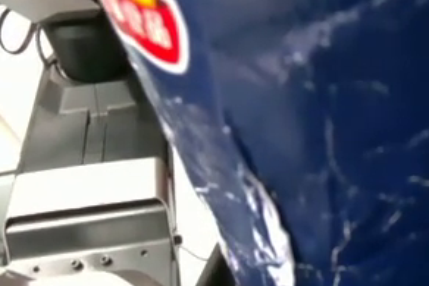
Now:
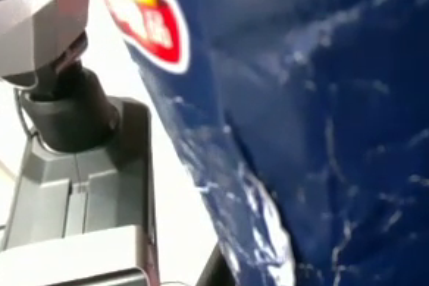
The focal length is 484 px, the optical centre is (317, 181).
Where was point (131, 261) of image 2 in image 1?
[151, 192]
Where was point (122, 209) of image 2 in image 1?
[142, 140]
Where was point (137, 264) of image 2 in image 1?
[157, 195]
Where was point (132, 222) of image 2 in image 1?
[153, 154]
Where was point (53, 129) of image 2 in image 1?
[73, 56]
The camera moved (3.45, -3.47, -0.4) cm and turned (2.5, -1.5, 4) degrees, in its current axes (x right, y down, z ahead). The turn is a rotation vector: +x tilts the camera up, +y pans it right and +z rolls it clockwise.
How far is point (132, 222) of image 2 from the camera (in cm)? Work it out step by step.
Same point in image 1: (153, 154)
Lens distortion: small
Without the rotation = (153, 154) rotated by (-2.5, 1.5, -4) degrees = (166, 186)
Disparity in y = 186 - 222 = -36 px
Pixels from centre = 186 - 181 = 5 px
Depth = (focal length * move down - pixels from centre * move ahead) / disparity = (484 * (-3.47) - 5 * (-0.4)) / (-36) = (-1679.48 - (-2)) / (-36) = -1677.48 / (-36) = 46.6 cm
